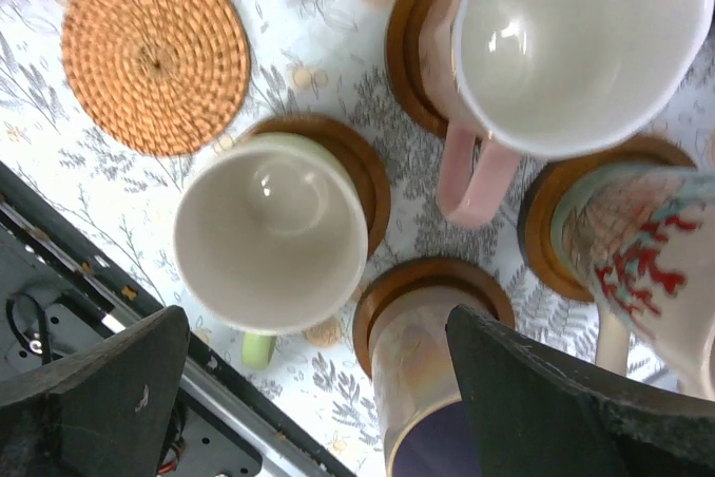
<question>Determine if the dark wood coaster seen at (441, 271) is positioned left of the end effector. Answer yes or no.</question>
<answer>No</answer>
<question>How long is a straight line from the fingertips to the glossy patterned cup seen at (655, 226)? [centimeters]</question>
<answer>Around 15.4 centimeters</answer>
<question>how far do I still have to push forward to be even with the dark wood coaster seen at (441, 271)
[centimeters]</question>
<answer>Around 10.2 centimeters</answer>
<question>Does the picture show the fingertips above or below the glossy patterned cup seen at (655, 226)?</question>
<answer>Below</answer>
